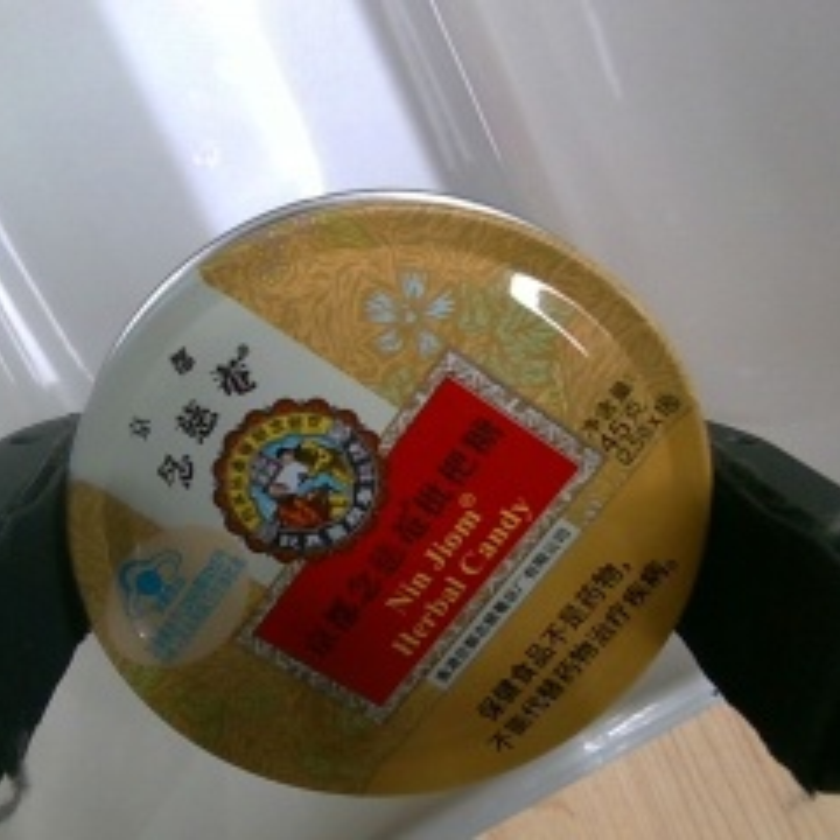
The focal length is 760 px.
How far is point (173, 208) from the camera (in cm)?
20.8
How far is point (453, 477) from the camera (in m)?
0.069
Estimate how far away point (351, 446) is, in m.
0.068
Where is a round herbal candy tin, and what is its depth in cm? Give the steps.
Position in the image: (390, 463)
Edge pixels: (68, 495), (708, 495)
Size in the image = 708 - 68 = 640 px
True size ≈ 6.1 cm
Distance from the camera = focal length * true size / size in the image = 760 * 6.1 / 640 = 7.2 cm
